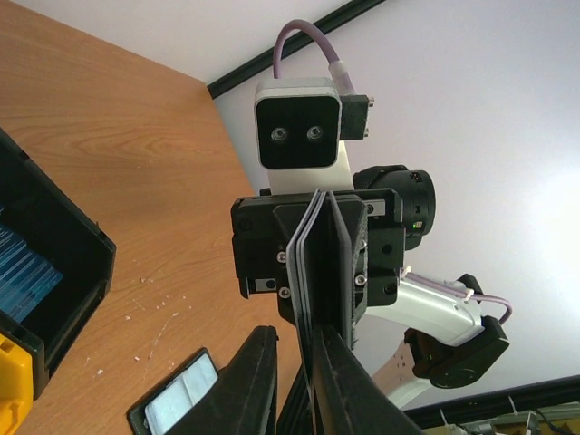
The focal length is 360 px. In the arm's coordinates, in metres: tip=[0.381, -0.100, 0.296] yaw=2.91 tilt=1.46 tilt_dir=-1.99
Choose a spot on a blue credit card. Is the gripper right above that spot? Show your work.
Blue credit card: at (29, 276)
Where the gripper would land: (292, 348)
Error right in the picture ≈ 0.008 m, after correcting for the viewing angle (in raw pixels, the point is left of the landing spot)
Error up in the picture ≈ 0.154 m
Picture right, in the arm's axes = (cos(yaw), sin(yaw)) = (cos(2.91), sin(2.91)) = (-0.973, 0.230)
Picture up, in the arm's axes = (-sin(yaw), cos(yaw)) = (-0.230, -0.973)
Move = error right × picture right + error up × picture up = 0.008 × (-0.973, 0.230) + 0.154 × (-0.230, -0.973) = (-0.043, -0.148) m
New position = tip + move = (0.381, -0.100) + (-0.043, -0.148) = (0.338, -0.248) m
Distance to move = √((-0.043)² + (-0.148)²) = 0.154 m
Lined up (within 0.02 m)? 0.154 ≥ 0.02, so no
